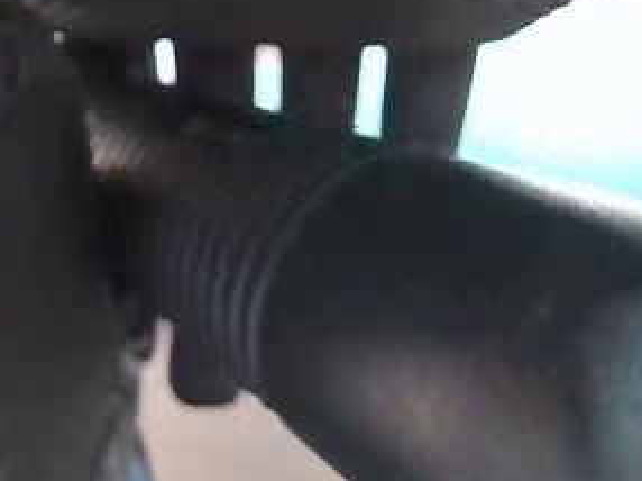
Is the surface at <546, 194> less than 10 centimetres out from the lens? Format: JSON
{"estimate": true}
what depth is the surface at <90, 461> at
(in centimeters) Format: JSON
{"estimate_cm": 8.2}
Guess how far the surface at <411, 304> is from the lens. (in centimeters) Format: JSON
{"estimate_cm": 6.9}
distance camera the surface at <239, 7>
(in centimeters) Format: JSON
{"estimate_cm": 7.4}
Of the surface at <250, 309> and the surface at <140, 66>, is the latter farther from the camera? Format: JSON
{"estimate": true}
